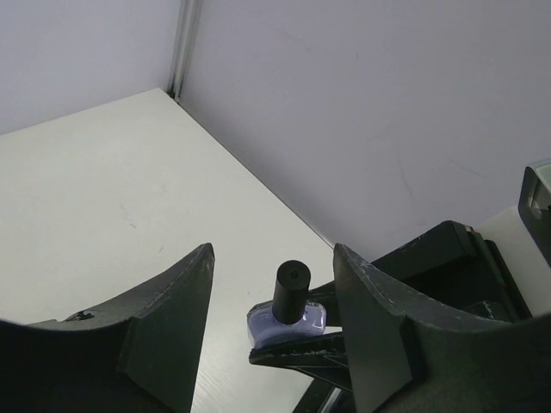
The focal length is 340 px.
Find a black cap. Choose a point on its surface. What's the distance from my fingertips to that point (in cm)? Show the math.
Where the fingertips would meet: pixel (273, 250), depth ≈ 14.9 cm
Black cap: pixel (294, 273), depth ≈ 14.4 cm
Ahead = object depth - fingertip depth = 14.4 - 14.9 = -0.5 cm
Right of the fingertips ≈ 0.9 cm
Down from the fingertips ≈ 0.9 cm
Distance = √(ahead² + right² + down²) = √((-0.5)² + 0.9² + 0.9²) = 1.4 cm
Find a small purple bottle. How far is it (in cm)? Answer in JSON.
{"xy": [286, 318], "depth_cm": 16.2}
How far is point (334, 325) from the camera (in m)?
0.203
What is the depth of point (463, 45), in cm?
47.4
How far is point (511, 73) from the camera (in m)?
0.456
